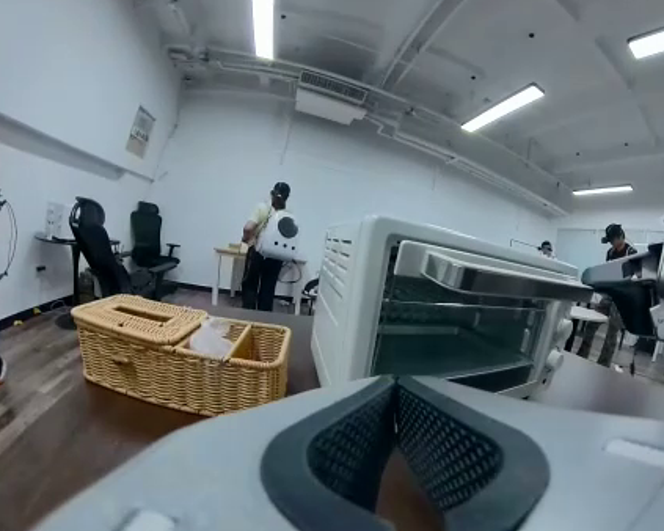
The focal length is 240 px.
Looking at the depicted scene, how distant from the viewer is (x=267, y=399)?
276 mm

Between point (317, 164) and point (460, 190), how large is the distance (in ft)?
8.653

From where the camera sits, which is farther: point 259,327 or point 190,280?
point 190,280

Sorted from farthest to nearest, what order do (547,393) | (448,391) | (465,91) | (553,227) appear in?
(553,227) → (465,91) → (547,393) → (448,391)

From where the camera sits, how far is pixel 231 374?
0.888 ft

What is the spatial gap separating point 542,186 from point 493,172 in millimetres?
1665

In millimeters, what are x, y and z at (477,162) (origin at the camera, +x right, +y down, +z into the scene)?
(2514, -1877, 3467)

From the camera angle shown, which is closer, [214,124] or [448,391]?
[448,391]

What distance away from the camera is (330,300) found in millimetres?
331

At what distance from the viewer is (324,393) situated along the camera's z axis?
9.4cm

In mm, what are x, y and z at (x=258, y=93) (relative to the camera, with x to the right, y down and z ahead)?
(-1268, -2632, 3279)

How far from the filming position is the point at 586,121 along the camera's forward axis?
77.64 inches

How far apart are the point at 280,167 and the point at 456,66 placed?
2.864m

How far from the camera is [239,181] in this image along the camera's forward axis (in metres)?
3.415

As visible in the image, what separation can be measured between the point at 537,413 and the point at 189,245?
4.006 meters

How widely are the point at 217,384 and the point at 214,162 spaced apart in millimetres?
3835

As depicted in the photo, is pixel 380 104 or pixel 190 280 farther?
pixel 190 280

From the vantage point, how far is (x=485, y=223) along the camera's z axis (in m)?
3.997

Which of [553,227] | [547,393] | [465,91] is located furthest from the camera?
[553,227]

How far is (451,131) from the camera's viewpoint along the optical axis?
3.427 m

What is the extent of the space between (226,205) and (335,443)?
3807 millimetres

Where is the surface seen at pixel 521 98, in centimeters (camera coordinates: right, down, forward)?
(183.5, -176.8, 160.3)

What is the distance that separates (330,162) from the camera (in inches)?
139.74
